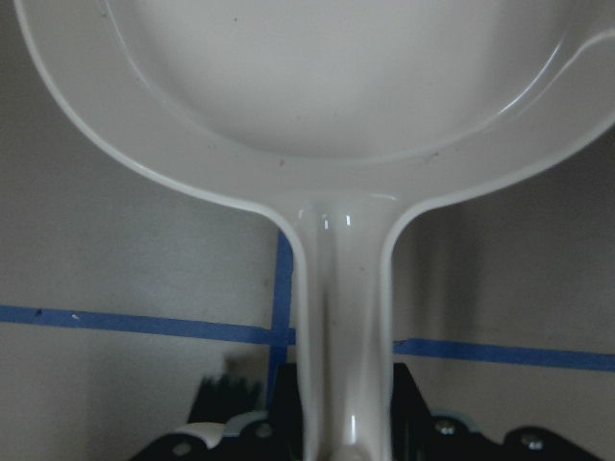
the spot at (553, 317) z-depth ... 24.0 centimetres
distance from camera to the spot at (99, 398) ... 25.7 centimetres
true distance the spot at (244, 263) to the spot at (553, 317) ... 16.9 centimetres
the spot at (244, 263) camera depth ... 24.3 centimetres
the spot at (99, 142) range from camera ... 14.5 centimetres
the spot at (216, 187) z-depth ... 15.4 centimetres
range to the spot at (51, 373) ... 25.6 centimetres
